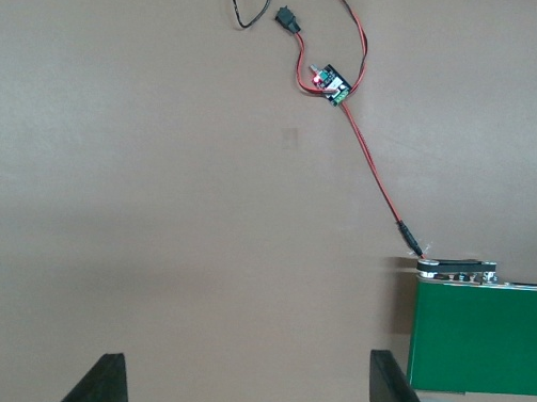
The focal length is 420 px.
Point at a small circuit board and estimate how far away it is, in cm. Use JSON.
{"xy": [329, 80], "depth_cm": 57.6}
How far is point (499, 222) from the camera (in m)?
0.613
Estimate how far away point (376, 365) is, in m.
0.143
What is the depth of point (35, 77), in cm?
56.9
